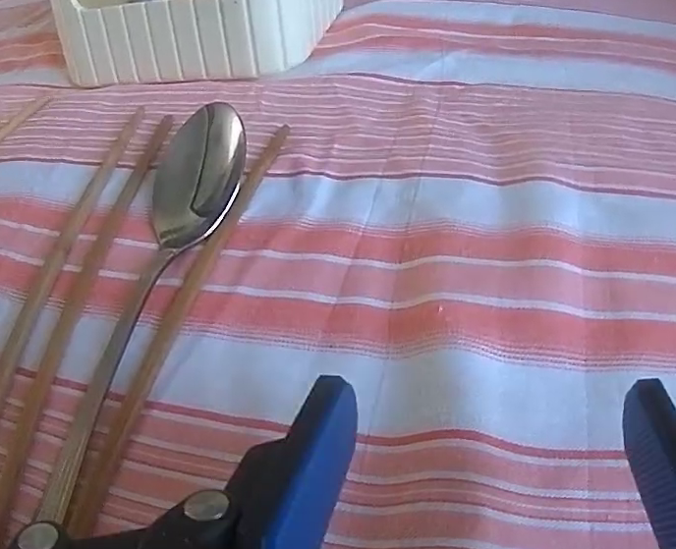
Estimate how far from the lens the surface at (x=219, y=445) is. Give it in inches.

6.0 in

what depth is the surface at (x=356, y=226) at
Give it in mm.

207 mm

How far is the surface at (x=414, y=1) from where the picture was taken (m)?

0.356 m

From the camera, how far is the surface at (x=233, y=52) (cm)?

29.3 cm

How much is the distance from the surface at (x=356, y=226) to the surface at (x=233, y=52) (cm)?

14.3 cm

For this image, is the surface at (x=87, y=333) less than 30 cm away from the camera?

yep

